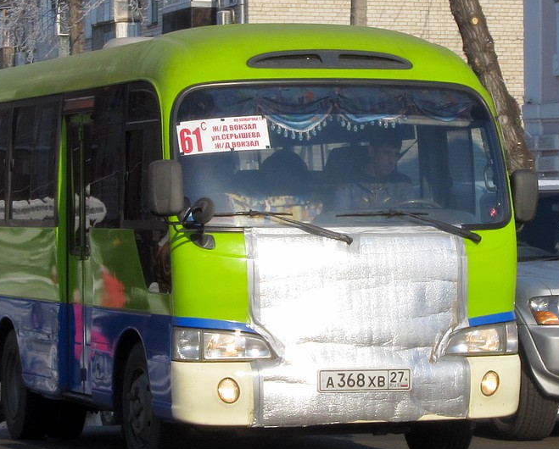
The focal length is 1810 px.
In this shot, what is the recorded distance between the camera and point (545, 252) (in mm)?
13284

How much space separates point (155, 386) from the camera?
33.3 feet

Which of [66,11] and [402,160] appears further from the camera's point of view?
[66,11]

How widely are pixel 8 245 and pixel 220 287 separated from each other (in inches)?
162

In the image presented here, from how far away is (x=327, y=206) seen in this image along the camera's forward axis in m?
10.1

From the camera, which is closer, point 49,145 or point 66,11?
point 49,145

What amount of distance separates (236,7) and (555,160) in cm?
1579

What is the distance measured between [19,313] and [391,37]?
397 centimetres

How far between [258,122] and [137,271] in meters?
1.18

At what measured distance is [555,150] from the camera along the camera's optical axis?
1289 inches

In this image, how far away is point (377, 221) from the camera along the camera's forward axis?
401 inches

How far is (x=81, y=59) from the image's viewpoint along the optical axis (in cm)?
1242

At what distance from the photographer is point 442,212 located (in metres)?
10.4

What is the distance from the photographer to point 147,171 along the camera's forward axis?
34.3ft

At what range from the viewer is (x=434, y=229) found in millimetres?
10232

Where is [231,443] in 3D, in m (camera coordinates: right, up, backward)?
(-0.34, -1.53, -12.66)

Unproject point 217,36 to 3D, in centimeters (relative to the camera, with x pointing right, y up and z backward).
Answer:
(-37, 112, -1069)

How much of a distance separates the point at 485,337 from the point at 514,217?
832 mm

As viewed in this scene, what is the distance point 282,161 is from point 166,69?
0.90m

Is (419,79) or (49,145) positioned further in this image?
(49,145)

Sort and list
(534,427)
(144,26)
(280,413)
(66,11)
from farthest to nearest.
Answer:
(144,26)
(66,11)
(534,427)
(280,413)

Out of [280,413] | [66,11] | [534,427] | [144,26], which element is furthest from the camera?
[144,26]

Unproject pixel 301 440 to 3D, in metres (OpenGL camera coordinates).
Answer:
(0.16, -1.55, -12.92)
